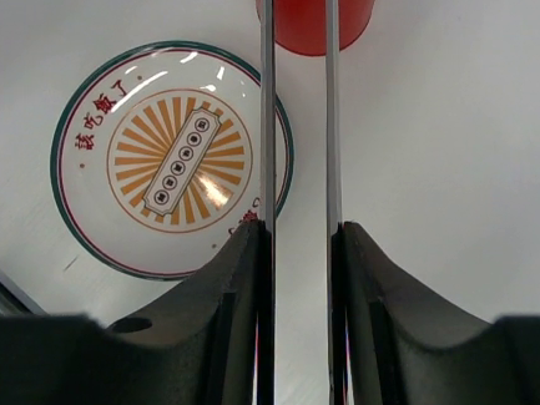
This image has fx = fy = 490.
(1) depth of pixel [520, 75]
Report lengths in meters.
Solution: ~0.412 m
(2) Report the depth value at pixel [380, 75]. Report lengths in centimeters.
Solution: ~42.1 cm
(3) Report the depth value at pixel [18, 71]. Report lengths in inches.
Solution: ~17.5 in
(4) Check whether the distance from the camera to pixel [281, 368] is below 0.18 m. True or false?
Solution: false
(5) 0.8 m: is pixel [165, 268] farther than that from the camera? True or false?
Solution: false
